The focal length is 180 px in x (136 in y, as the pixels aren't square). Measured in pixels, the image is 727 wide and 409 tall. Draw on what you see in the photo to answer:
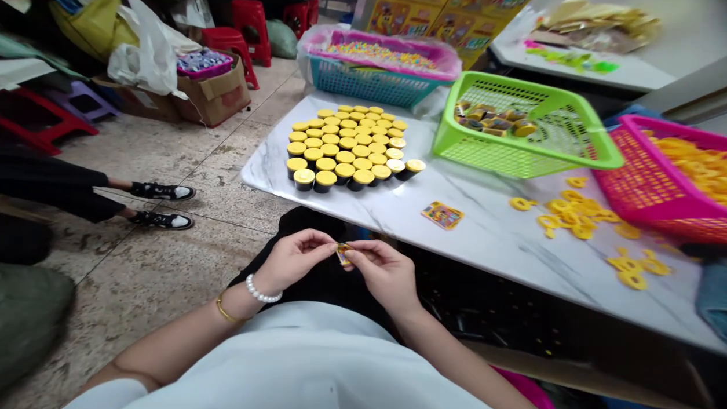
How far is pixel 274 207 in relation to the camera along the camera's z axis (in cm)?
95.0

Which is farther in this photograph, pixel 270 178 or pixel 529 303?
pixel 529 303

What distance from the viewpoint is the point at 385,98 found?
49.5cm

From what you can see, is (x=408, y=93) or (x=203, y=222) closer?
(x=408, y=93)

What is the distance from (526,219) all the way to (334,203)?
34.6 centimetres

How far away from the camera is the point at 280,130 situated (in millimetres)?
340

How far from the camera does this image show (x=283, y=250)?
0.725ft

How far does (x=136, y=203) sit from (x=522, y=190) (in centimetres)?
153.4

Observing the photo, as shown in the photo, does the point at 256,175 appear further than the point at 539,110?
No

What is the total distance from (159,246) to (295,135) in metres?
1.054

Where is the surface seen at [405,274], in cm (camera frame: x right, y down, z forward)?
(4.8, 11.8, 26.2)

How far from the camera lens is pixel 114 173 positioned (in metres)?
0.645

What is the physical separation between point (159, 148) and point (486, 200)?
1.690m

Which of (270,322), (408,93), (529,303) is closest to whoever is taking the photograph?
(270,322)

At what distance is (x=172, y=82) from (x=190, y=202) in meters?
0.822

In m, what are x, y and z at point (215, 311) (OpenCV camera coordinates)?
(-0.179, 0.177, 0.180)

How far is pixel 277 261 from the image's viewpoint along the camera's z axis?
0.687ft

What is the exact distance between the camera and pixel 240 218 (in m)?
0.842

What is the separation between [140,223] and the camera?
0.563 metres

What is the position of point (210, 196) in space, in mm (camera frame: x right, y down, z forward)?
(-885, -62, 846)

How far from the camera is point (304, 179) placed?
0.249m

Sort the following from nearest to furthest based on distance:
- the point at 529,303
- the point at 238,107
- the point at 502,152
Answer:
1. the point at 502,152
2. the point at 529,303
3. the point at 238,107

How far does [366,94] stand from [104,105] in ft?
5.717
